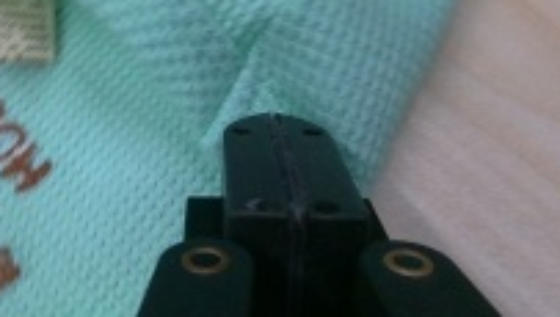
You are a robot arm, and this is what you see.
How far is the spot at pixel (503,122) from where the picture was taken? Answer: 4.8 in.
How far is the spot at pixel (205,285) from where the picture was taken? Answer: 2.6 in.
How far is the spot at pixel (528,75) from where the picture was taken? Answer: 4.9 in.
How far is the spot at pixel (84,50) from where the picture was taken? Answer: 4.3 in.
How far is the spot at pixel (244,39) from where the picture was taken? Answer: 4.0 in.
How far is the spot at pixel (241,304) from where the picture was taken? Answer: 2.5 in.
